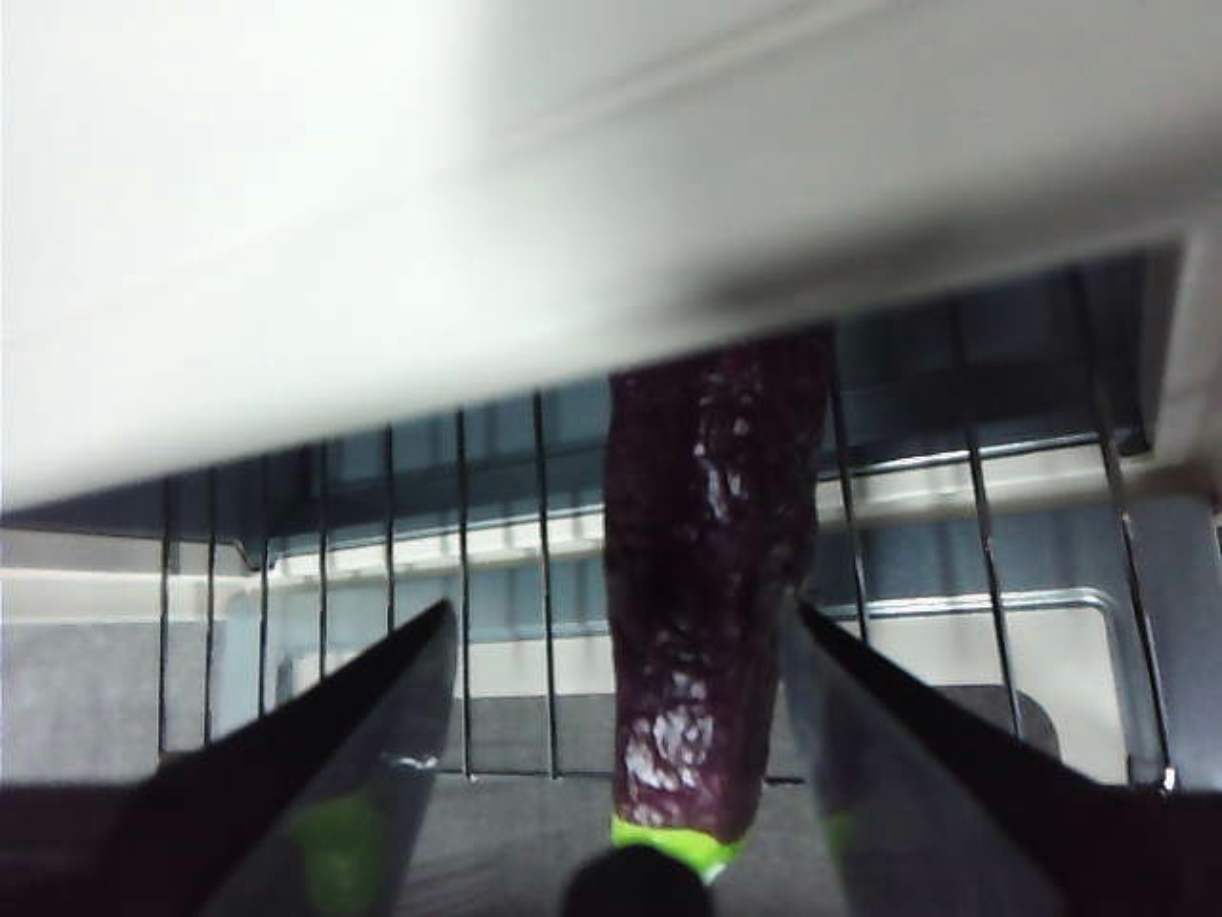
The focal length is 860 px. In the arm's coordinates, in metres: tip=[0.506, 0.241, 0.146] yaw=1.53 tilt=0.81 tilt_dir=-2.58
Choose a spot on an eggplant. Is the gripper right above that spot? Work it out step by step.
Eggplant: pixel (705, 575)
Going straight down, the gripper lands at: (647, 625)
Gap right in the picture: about 0.011 m
Gap up in the picture: about 0.008 m
Picture right, in the arm's axes = (cos(yaw), sin(yaw)) = (cos(1.53), sin(1.53)) = (0.041, 0.999)
Picture up, in the arm's axes = (-sin(yaw), cos(yaw)) = (-0.999, 0.041)
Move = gap right * picture right + gap up * picture up = 0.011 * (0.041, 0.999) + 0.008 * (-0.999, 0.041) = (-0.008, 0.011) m
Goal = tip + move = (0.506, 0.241) + (-0.008, 0.011) = (0.498, 0.252) m
Distance to move = sqrt((-0.008)^2 + 0.011^2) = 0.014 m
Lined up (within 0.02 m)? 0.014 < 0.02, so yes
